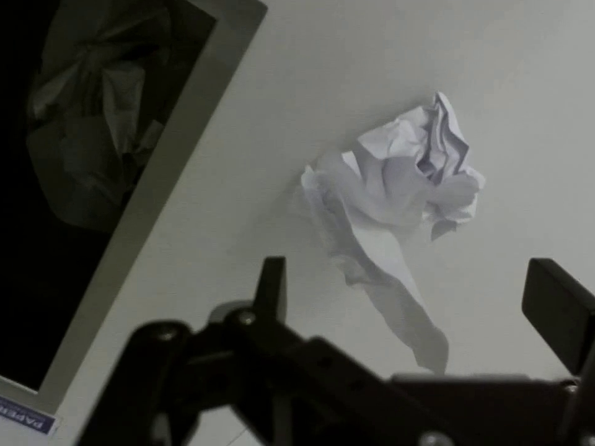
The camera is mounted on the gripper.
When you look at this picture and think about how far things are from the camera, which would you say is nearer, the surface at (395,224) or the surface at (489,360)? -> surface at (395,224)
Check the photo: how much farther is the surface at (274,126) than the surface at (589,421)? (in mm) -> 157
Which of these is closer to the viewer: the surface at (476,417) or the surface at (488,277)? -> surface at (476,417)
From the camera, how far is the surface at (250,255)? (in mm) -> 267
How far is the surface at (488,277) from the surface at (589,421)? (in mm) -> 198
